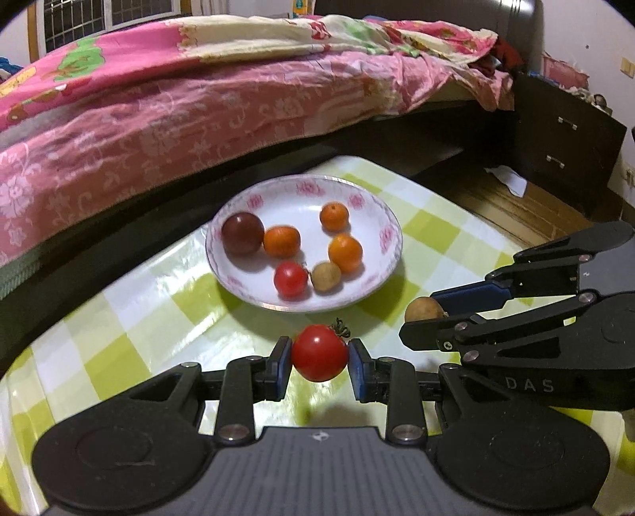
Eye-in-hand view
Question: Does nudging the brown fruit at pixel (423, 310) on its right side, as the camera sees it, move it farther or closer, relative to the dark plum?
Answer: closer

Question: Suppose a depth sensor read the red tomato at pixel (320, 352) as exactly as far away as the dark plum, and the reading for the dark plum was accurate. Was the reading for the red tomato at pixel (320, 352) too high or too low?
Answer: too high

Question: Once the photo is flipped top to bottom, which side of the frame holds the brown fruit at pixel (423, 310), left or right?
Answer: right

Question: If the brown fruit at pixel (423, 310) were picked up and set down right beside the dark plum, would it have moved mostly away from the camera or toward the camera?
Answer: away from the camera

